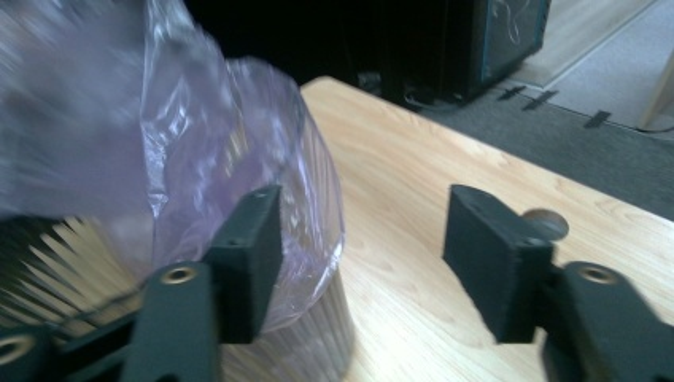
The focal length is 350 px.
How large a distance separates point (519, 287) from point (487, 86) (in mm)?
1870

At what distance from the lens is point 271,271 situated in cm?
8.7

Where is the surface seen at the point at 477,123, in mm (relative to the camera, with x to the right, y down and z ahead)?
(651, -309, 1584)

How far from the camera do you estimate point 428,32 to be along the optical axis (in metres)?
1.440

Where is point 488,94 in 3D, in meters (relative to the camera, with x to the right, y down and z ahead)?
(0.768, -0.482, 1.730)

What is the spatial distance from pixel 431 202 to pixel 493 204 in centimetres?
37.8

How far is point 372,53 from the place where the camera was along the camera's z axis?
1.718m

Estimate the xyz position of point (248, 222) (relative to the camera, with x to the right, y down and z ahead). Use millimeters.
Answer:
(-20, 7, 80)

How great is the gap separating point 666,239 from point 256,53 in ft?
4.435

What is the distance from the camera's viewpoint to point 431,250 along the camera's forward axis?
400 mm

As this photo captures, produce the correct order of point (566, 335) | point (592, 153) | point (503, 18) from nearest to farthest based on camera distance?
point (566, 335) < point (592, 153) < point (503, 18)

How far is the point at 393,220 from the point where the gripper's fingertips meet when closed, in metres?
0.340

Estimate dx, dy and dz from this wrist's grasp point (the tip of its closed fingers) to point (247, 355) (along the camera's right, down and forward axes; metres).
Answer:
(-0.066, 0.100, 0.111)

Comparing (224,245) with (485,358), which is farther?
(485,358)

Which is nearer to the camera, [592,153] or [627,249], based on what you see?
[627,249]

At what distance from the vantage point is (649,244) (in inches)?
13.90

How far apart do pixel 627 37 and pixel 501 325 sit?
8.226 feet

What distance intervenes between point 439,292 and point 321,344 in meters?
0.152

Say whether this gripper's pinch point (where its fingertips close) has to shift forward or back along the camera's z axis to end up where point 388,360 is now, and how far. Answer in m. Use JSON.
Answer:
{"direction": "forward", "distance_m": 0.213}

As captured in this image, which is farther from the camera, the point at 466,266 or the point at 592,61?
the point at 592,61

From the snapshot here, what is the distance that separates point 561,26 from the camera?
209.5cm

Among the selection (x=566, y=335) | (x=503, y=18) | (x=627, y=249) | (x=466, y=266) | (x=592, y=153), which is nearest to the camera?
(x=566, y=335)

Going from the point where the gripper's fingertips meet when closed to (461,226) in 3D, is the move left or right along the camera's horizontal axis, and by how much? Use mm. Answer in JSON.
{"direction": "right", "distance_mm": 23}

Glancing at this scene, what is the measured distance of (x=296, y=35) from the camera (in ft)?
4.707

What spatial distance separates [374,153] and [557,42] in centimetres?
202.4

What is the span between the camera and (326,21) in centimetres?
148.3

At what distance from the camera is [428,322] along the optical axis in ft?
1.123
